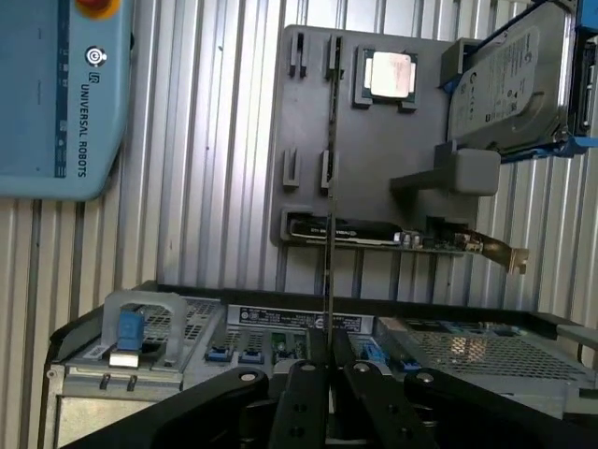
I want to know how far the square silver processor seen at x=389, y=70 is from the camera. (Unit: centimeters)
The camera is 35.4 centimeters from the square silver processor seen at x=389, y=70.

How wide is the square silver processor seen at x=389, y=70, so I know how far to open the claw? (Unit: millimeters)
48 millimeters wide.

